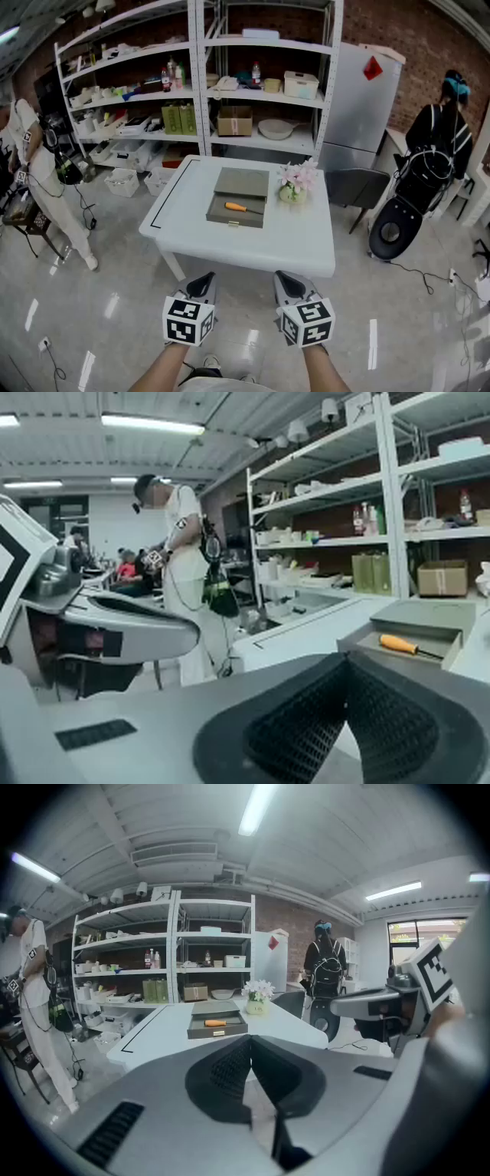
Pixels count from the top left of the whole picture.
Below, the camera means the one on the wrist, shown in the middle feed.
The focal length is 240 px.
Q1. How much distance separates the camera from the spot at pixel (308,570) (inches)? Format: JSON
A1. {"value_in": 88.2}

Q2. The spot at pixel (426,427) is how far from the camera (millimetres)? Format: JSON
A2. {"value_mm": 1179}

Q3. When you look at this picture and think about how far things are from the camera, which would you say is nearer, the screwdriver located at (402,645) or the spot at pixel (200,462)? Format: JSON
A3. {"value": "screwdriver located at (402,645)"}

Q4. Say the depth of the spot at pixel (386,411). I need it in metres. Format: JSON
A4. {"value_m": 1.061}

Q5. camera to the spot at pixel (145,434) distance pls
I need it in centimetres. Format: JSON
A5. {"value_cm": 358.3}

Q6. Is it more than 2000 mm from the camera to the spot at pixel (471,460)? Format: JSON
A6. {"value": false}

